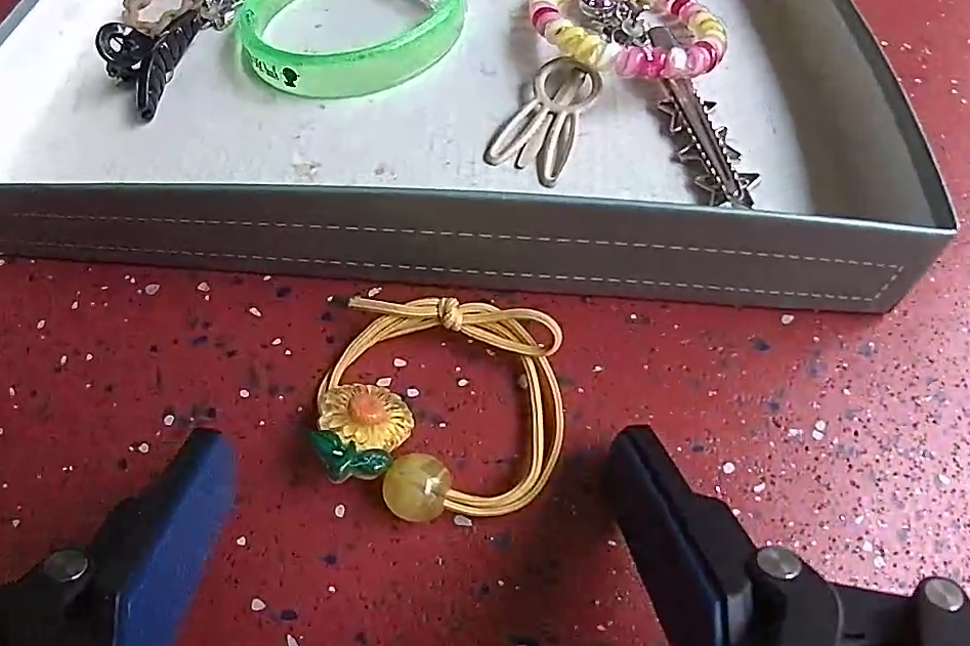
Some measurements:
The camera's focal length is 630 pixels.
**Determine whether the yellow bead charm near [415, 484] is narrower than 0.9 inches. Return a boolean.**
true

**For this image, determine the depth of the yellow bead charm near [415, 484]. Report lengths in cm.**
Approximately 11.4 centimeters.

